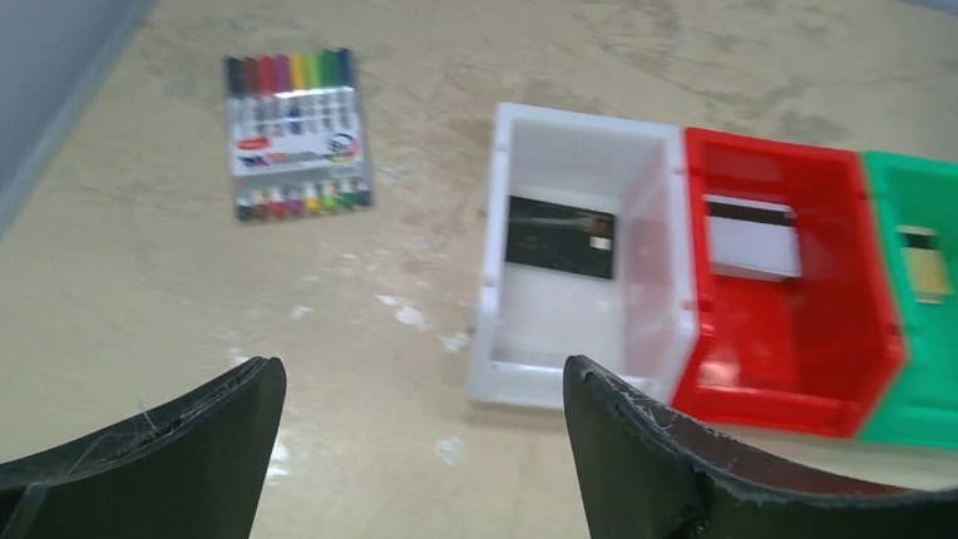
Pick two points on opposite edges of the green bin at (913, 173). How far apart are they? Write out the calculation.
Real span ≈ 18.3 cm
Edges: (915, 444), (920, 158)
Apparent span = √((920 − 915)² + (444 − 158)²) = 286 px
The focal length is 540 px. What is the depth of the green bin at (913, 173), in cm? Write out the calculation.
Distance = focal length × real span / apparent span = 540 × 18.3 / 286 = 34.6 cm
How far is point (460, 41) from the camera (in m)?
0.461
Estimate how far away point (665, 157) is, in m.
0.341
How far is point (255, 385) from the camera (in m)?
0.124
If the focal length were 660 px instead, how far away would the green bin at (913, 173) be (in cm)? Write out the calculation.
Distance = focal length × real span / apparent span = 660 × 18.3 / 286 = 42.2 cm
